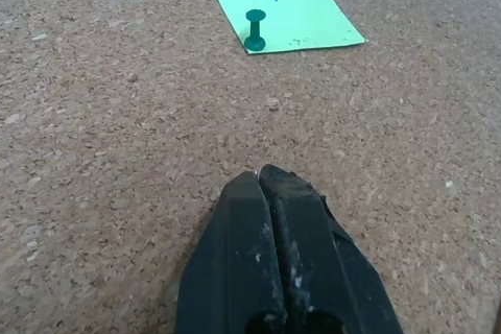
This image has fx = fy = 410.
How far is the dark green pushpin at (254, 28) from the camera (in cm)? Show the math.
True size ≈ 1.4 cm
Edges: (254, 9), (254, 51)
Size in the image = 51 - 9 = 42 px
Depth = focal length · true size / size in the image = 410 · 1.4 / 42 = 13.7 cm
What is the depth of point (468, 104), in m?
0.147
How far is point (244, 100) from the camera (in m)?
0.127
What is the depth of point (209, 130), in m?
0.117
